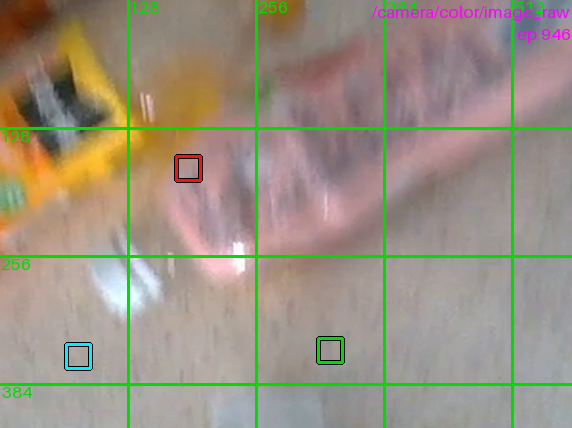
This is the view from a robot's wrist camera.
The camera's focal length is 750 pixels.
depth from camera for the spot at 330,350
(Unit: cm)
Approximately 30.2 centimetres.

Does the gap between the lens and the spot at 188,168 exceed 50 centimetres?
Nope

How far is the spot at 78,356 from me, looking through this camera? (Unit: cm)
About 31.1 centimetres.

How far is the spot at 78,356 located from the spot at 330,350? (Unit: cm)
I get 10.6 centimetres.

